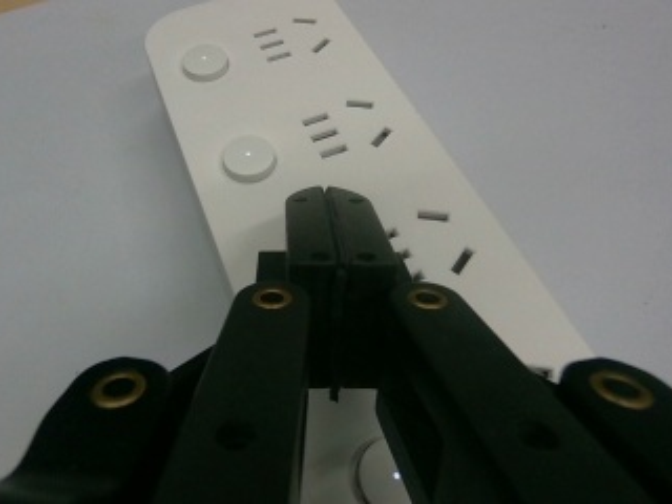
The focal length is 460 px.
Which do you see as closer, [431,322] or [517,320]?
[431,322]

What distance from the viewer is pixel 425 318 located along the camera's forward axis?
0.07 meters

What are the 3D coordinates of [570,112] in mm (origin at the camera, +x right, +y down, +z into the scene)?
(89, -54, 184)

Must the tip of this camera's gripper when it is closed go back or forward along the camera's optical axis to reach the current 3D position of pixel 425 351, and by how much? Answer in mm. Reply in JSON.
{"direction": "back", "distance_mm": 46}

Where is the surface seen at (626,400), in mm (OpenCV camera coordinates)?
(37, 19, 62)

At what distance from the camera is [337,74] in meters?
0.14

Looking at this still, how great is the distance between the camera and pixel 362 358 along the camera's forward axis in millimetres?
84

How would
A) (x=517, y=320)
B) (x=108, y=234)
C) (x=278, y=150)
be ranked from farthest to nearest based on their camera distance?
(x=108, y=234)
(x=278, y=150)
(x=517, y=320)

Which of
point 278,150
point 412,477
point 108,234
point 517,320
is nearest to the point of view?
point 412,477

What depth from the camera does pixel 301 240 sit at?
3.38 inches

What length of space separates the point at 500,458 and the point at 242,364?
0.03 m

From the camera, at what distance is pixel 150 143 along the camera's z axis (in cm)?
16.5

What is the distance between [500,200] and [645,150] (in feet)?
0.20

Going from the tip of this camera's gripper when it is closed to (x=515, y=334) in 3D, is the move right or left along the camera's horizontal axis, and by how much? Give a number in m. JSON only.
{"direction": "right", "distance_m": 0.040}

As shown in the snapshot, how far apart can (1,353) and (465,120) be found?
177 millimetres

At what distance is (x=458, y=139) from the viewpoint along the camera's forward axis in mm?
175

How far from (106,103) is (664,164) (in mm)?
210

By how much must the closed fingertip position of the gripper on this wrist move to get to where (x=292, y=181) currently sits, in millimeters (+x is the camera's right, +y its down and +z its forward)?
(-10, -21, 8)

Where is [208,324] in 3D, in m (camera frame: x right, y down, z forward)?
(-0.038, 0.022, 0.133)

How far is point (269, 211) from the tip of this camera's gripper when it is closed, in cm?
2.1

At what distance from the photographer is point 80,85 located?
0.18m

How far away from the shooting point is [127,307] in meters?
0.13

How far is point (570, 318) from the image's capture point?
144 millimetres

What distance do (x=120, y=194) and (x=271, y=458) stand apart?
5.24 inches

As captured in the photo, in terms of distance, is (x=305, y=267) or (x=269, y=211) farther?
(x=269, y=211)

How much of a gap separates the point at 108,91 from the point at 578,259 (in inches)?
7.24
